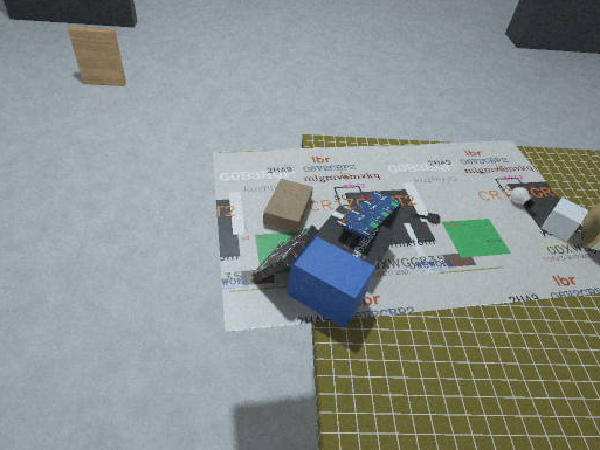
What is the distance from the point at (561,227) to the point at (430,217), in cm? 20
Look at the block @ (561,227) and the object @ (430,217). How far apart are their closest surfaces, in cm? 16
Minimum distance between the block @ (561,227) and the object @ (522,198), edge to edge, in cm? 2
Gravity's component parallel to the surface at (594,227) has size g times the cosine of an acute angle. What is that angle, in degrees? 0
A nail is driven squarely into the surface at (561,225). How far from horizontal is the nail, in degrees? 0
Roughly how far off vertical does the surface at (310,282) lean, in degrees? 1
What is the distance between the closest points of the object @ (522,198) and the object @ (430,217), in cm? 14
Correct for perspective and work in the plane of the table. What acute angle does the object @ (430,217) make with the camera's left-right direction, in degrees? 8
